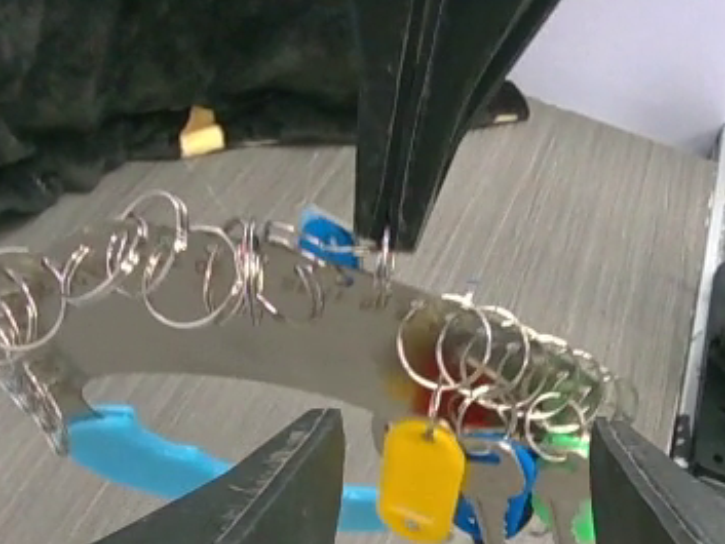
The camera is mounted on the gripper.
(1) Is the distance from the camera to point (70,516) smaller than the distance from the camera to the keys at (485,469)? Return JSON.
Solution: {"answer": false}
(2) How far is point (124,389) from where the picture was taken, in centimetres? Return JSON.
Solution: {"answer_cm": 47.0}
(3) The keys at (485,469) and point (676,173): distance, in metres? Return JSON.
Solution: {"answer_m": 0.550}
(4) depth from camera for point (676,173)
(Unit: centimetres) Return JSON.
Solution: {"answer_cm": 67.9}
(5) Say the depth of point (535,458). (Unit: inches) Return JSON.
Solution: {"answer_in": 7.9}
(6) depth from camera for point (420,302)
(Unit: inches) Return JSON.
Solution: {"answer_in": 7.2}
